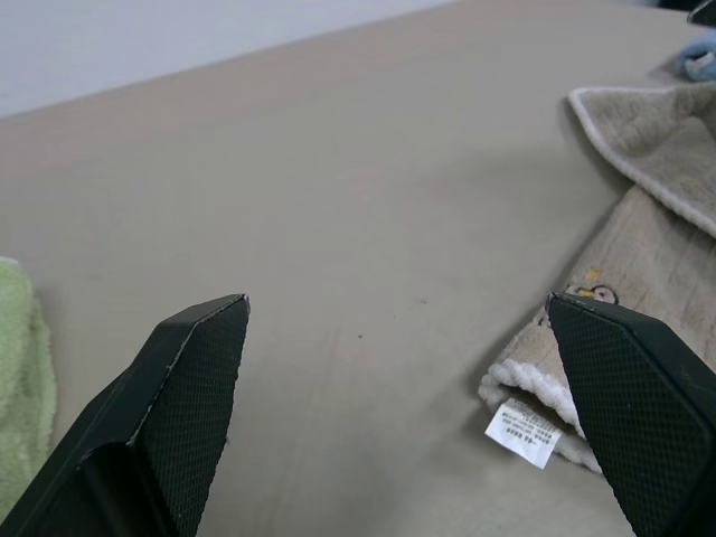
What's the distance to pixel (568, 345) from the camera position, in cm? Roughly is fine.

9 cm.

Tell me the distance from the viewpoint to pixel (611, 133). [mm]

371 mm.

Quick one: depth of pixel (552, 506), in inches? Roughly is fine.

6 in.

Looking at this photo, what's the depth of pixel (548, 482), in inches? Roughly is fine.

7 in.

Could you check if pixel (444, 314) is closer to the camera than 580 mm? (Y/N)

Y.

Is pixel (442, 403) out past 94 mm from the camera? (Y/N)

Y.

